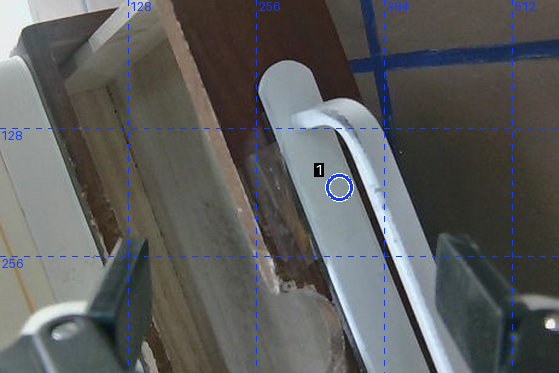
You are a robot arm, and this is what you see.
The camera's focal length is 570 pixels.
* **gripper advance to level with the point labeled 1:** 6.6 cm
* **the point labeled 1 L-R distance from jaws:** 2.2 cm right
